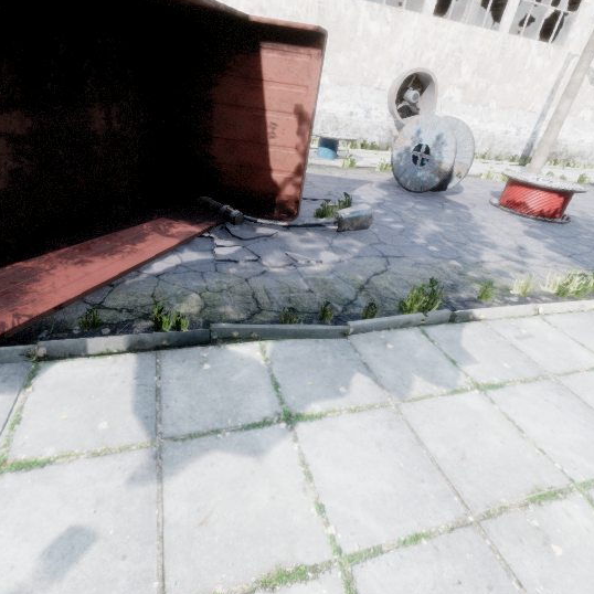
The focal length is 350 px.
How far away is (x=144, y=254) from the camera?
15.2ft

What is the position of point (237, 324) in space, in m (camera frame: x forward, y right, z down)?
(3.91, -0.67, 0.29)

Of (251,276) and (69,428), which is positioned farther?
(251,276)

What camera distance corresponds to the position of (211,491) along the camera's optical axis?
2.37 m

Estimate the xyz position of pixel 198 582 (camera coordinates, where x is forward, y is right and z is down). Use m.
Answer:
(1.97, -0.54, 1.54)

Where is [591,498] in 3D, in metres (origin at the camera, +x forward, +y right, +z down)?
(2.82, 2.17, 1.48)

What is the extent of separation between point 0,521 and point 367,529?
218 centimetres

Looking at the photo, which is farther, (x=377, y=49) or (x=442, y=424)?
(x=377, y=49)

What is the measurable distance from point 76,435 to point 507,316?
5.04 meters

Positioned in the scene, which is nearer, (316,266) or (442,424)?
(442,424)

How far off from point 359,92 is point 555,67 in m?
10.5

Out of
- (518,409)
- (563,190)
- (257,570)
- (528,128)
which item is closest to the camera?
(257,570)

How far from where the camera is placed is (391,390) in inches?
135

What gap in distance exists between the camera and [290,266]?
5.27 meters

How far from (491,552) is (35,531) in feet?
9.00

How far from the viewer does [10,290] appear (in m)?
3.56

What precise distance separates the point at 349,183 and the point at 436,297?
664cm

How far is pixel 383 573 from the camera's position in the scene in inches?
85.2

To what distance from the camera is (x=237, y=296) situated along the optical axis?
14.4 ft

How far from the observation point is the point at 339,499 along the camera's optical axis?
2477 mm

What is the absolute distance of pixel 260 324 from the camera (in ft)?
13.0

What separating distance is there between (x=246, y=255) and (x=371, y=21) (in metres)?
13.7

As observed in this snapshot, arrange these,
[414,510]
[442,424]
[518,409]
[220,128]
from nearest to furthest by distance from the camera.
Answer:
[414,510]
[442,424]
[518,409]
[220,128]
